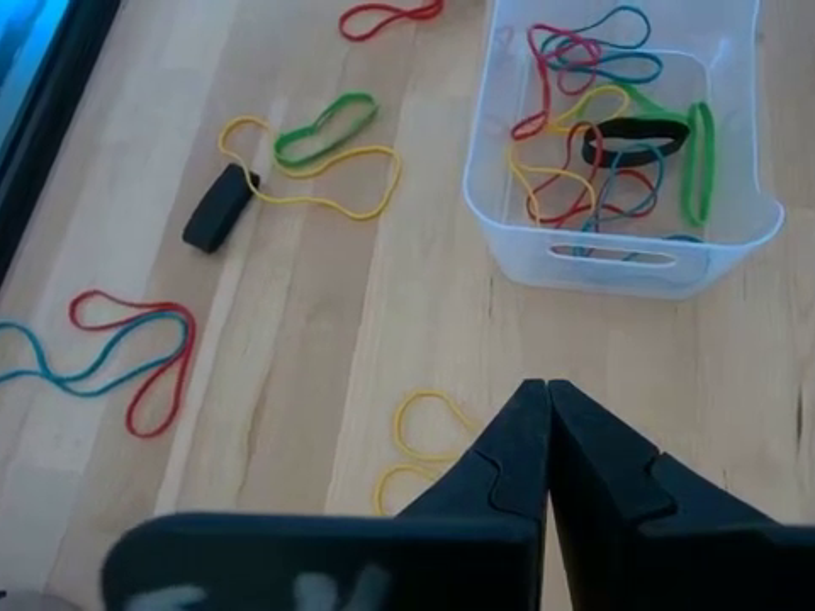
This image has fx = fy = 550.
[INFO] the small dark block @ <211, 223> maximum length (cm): 5
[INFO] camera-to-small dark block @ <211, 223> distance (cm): 33
